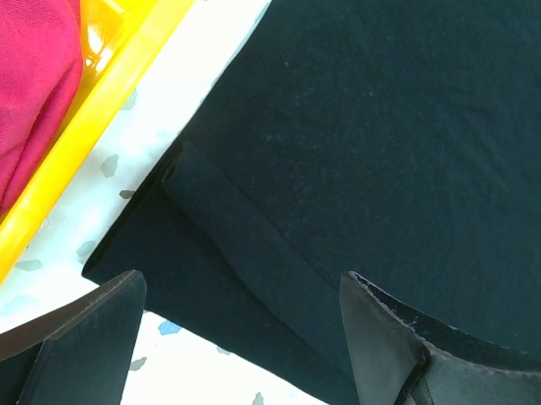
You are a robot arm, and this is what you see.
[request] From the camera, how far is pixel (438, 263) in centimetres? Tell me briefly.
[reply] That's 32.6 centimetres.
[request] In terms of depth, which comes first from the camera: pixel (332, 404) or pixel (302, 165)? Tell me briefly.
[reply] Pixel (302, 165) is closest.
[request] Pixel (38, 88) — depth in centimetres? Tell me briefly.
[reply] About 13.8 centimetres from the camera.
